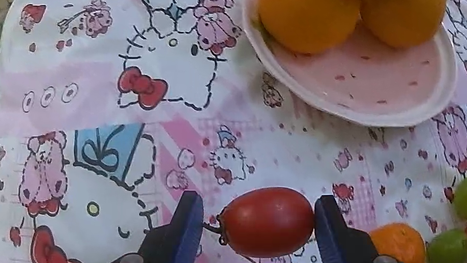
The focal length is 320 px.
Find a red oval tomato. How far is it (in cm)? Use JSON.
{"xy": [268, 222], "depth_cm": 11.1}
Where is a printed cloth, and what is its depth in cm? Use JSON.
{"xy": [100, 100], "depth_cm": 21.4}
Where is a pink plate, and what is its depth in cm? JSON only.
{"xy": [359, 84], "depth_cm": 25.3}
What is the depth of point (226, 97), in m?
0.227
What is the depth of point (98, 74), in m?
0.224
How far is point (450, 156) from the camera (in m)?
0.233
